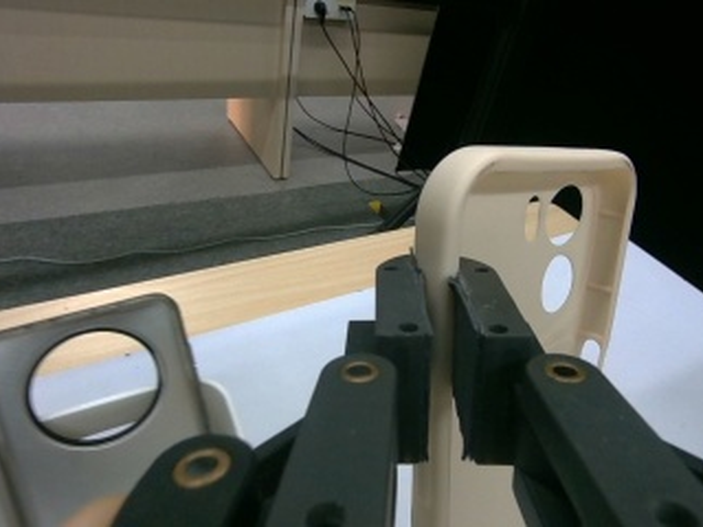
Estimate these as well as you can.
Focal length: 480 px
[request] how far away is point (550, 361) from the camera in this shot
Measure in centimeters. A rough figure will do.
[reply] 7
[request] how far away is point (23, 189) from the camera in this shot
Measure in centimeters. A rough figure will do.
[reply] 160
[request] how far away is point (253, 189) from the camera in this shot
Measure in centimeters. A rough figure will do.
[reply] 179
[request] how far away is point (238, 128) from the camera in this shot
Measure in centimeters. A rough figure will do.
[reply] 207
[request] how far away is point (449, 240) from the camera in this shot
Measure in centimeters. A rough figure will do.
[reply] 10
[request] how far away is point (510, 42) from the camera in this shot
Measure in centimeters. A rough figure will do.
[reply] 128
